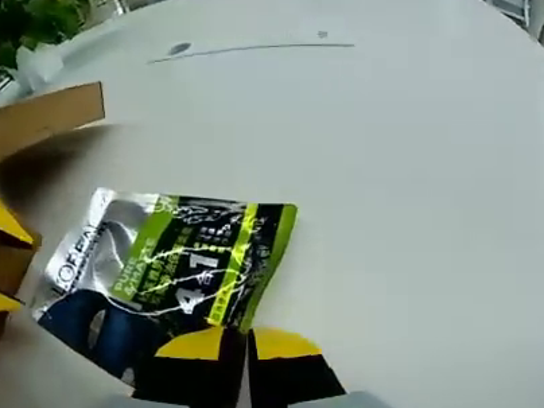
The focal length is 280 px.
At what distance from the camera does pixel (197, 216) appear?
Roughly 16.7 centimeters
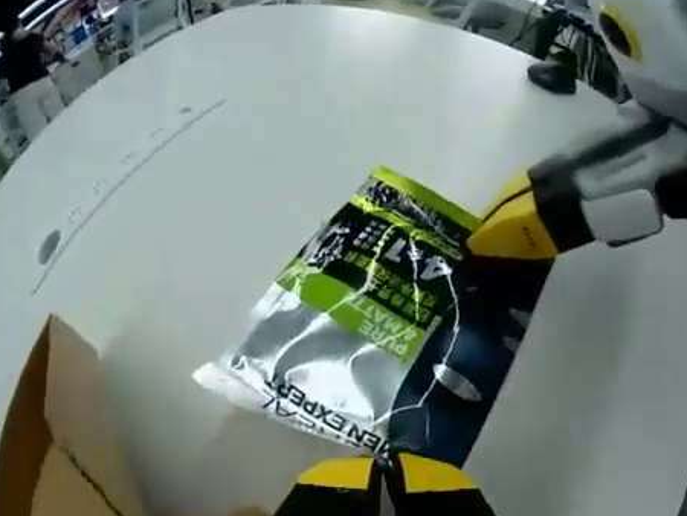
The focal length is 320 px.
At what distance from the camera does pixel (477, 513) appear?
Roughly 5.2 centimeters
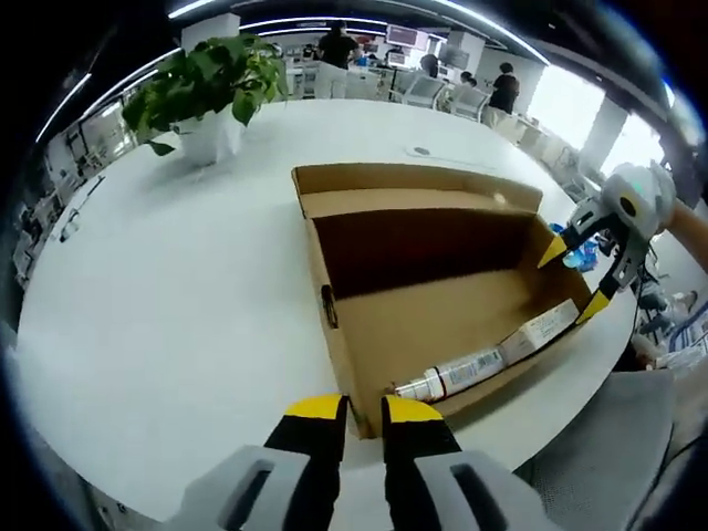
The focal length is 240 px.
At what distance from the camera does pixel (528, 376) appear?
Roughly 20.9 centimeters
